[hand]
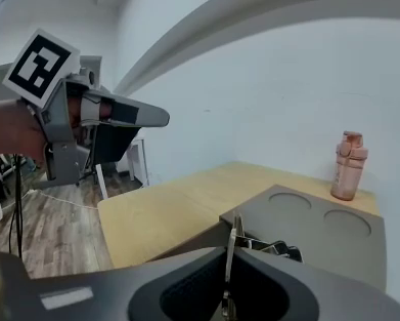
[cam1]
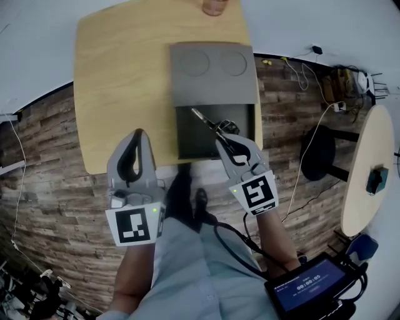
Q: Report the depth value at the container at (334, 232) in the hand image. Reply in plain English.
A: Relative to the camera, the container at (334, 232) in the hand image sits at a depth of 15.3 centimeters.
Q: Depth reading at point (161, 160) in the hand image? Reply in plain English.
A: From the lens, point (161, 160) in the hand image is about 157.9 centimeters away.
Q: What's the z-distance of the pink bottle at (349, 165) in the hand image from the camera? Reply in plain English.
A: The pink bottle at (349, 165) in the hand image has a depth from the camera of 27.8 centimeters.
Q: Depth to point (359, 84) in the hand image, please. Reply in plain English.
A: The camera is separated from point (359, 84) in the hand image by 30.5 centimeters.
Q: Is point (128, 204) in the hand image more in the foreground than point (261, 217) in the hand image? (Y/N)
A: N
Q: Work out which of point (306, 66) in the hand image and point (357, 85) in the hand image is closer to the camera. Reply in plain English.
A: Depth-wise, of point (306, 66) in the hand image and point (357, 85) in the hand image, the nearer is point (357, 85) in the hand image.
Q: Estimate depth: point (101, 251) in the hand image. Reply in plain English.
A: The photo places point (101, 251) in the hand image at a depth of 109.7 centimeters.
